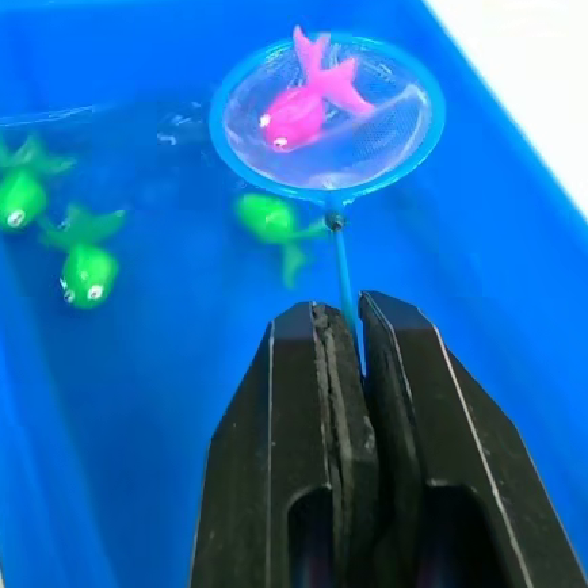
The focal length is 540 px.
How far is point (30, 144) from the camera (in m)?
0.202
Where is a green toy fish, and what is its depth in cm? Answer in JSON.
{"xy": [268, 217], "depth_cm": 20.3}
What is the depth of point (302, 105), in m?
0.170
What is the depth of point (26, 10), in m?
0.176
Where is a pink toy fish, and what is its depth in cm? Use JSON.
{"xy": [291, 122], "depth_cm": 16.9}
